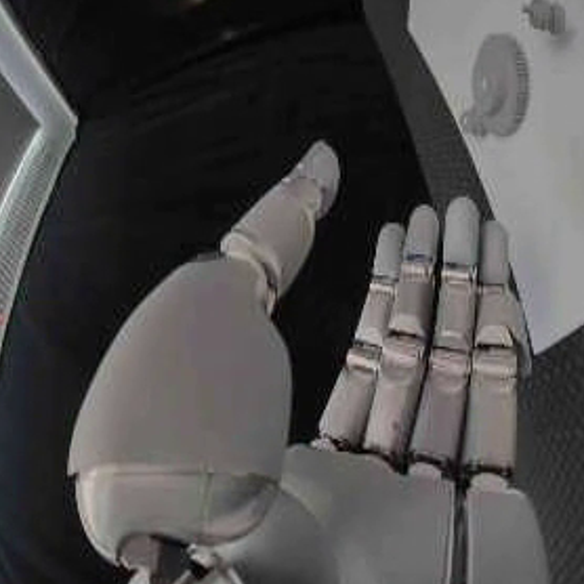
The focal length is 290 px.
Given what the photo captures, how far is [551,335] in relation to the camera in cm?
12.5

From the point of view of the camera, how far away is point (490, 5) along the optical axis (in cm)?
11.2

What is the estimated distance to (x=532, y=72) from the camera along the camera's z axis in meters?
0.10

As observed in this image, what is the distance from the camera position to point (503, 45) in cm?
10.8

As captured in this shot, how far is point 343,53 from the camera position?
1.05 metres

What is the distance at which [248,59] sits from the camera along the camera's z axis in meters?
1.16

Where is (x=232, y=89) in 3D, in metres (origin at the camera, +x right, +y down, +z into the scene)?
(-0.265, -0.704, 1.126)

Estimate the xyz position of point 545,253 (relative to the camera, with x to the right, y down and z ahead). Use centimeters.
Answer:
(14.3, -1.7, 12.4)

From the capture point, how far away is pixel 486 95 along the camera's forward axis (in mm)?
130

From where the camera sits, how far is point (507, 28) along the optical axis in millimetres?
106

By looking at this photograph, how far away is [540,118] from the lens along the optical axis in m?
0.10

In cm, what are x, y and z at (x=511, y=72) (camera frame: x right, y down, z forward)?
(11.5, -9.3, 10.8)
